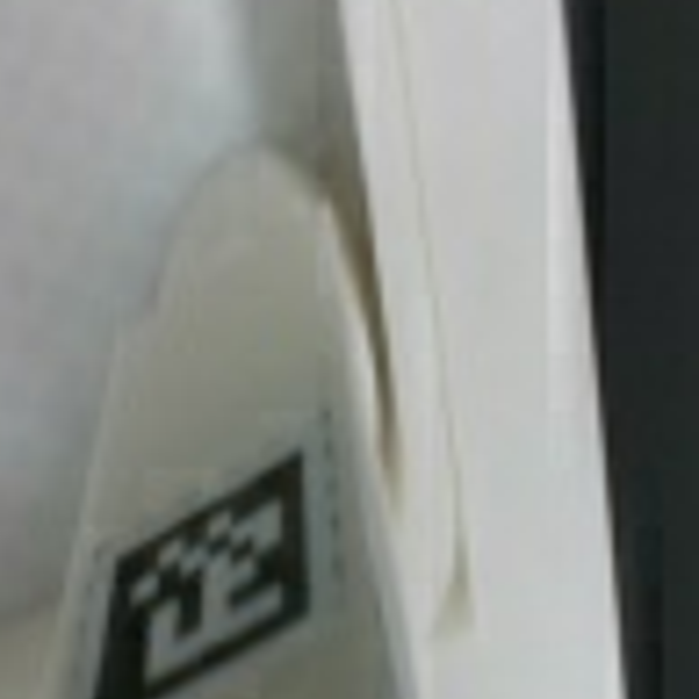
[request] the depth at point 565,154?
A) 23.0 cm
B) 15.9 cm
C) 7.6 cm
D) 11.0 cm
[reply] B) 15.9 cm
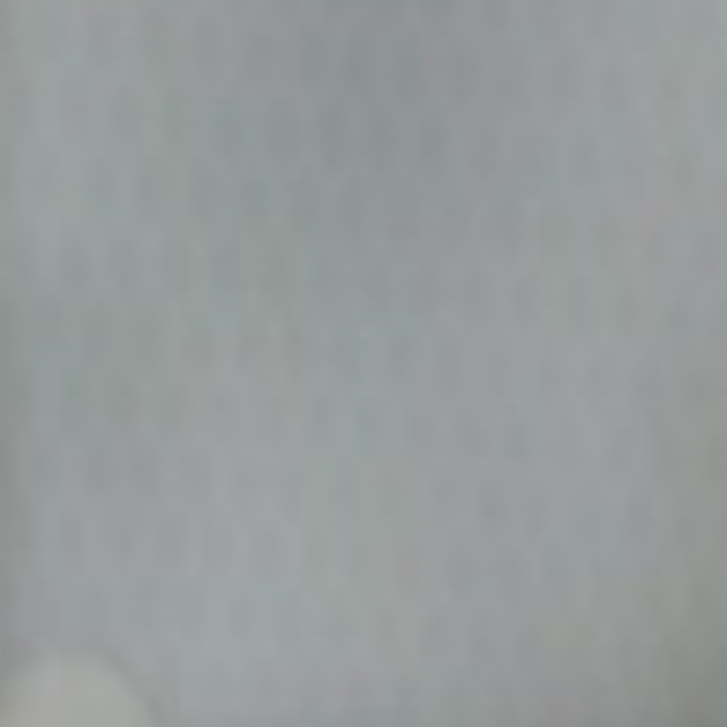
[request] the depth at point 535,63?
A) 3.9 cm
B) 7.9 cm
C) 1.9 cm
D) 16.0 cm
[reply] D) 16.0 cm
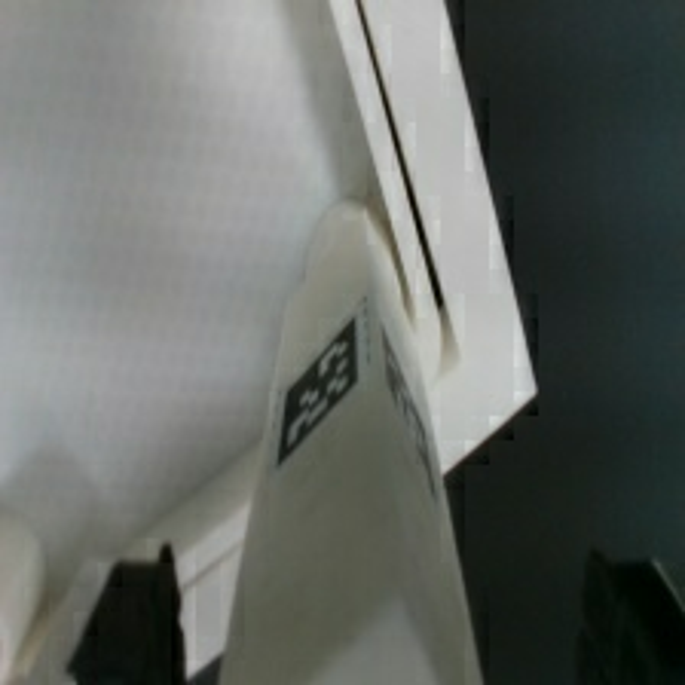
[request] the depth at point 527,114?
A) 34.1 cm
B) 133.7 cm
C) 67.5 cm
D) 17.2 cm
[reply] D) 17.2 cm
